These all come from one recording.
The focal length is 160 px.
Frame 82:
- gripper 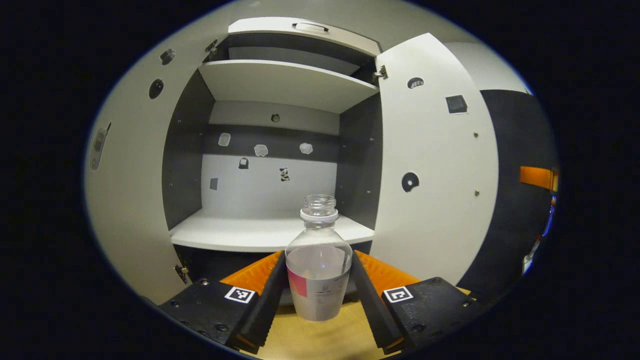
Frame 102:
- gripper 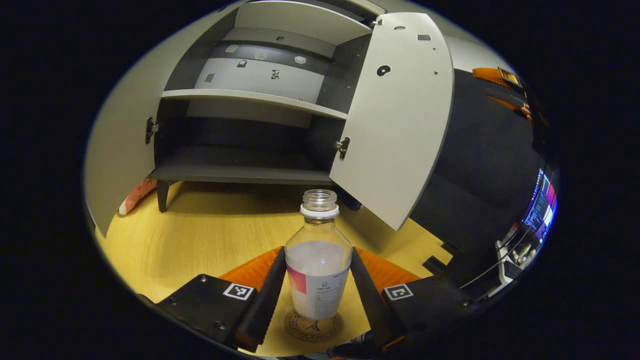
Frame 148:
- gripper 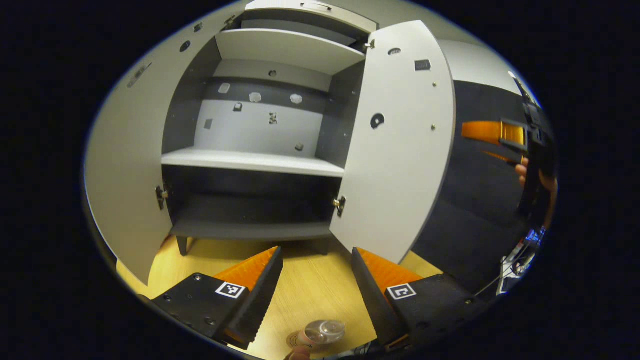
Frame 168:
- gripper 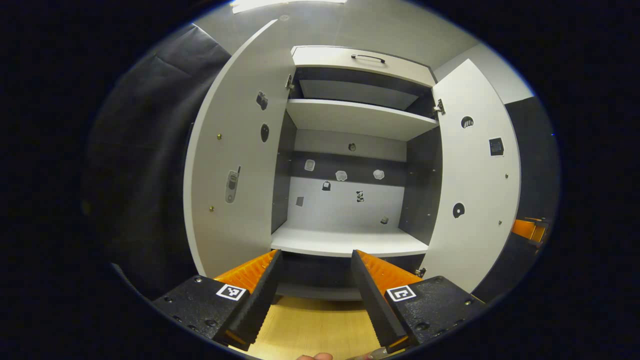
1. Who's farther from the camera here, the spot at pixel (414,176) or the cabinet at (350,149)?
The cabinet at (350,149).
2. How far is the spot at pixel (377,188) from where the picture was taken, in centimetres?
61.0 cm.
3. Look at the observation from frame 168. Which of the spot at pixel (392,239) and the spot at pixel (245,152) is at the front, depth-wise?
The spot at pixel (245,152).
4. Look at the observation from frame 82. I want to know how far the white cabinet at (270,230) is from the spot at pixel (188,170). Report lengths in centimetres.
28.4 cm.
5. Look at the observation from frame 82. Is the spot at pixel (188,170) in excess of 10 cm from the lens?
Yes.
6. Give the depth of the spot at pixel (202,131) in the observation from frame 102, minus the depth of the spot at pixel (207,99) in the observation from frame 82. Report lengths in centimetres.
7.6 cm.
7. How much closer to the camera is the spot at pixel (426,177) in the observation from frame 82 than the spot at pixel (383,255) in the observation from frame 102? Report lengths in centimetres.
11.1 cm.
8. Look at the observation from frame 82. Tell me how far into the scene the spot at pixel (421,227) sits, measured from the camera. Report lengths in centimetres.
22.2 cm.
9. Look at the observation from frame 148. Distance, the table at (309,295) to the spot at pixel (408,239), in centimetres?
28.0 cm.
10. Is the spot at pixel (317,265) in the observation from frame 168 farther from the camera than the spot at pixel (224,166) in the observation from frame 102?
Yes.
